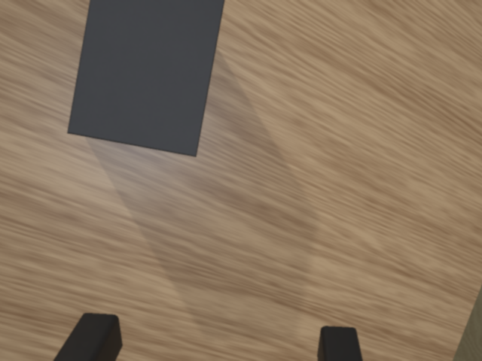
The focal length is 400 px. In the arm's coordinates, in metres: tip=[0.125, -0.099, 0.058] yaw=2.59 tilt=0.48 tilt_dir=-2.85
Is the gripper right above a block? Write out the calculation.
Block: pixel (146, 72)
Going straight down, the gripper lands at: (174, 228)
Gap right in the picture ≈ -0.016 m
Gap up in the picture ≈ 0.066 m
Picture right, in the arm's axes = (cos(yaw), sin(yaw)) = (cos(2.59), sin(2.59)) = (-0.852, 0.524)
Picture up, in the arm's axes = (-sin(yaw), cos(yaw)) = (-0.524, -0.852)
Move = gap right × picture right + gap up × picture up = -0.016 × (-0.852, 0.524) + 0.066 × (-0.524, -0.852) = (-0.021, -0.065) m
Target = tip + move = (0.125, -0.099) + (-0.021, -0.065) = (0.104, -0.164) m
Distance to move = √((-0.021)² + (-0.065)²) = 0.068 m
Lined up (within 0.02 m)? 0.068 ≥ 0.02, so no
